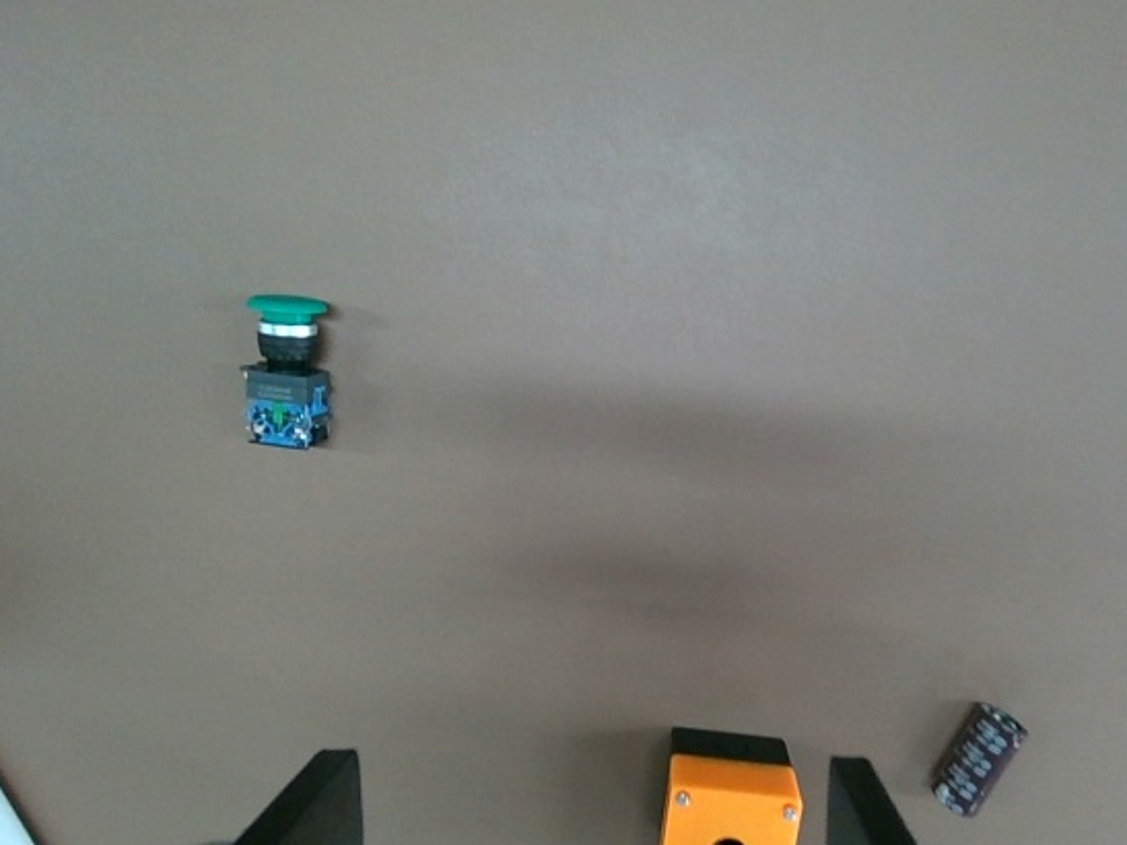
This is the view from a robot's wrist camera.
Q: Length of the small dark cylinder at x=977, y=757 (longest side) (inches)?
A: 2.6 in
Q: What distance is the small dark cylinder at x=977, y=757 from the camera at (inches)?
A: 18.3 in
